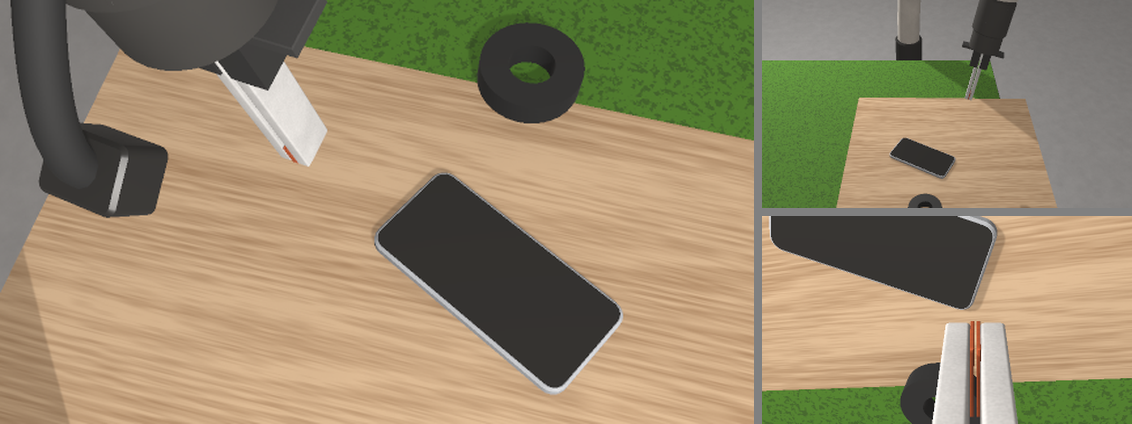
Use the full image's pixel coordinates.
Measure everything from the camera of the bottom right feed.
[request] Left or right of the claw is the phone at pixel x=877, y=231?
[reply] Hmm, left.
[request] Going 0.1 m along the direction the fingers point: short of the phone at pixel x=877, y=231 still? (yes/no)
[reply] yes
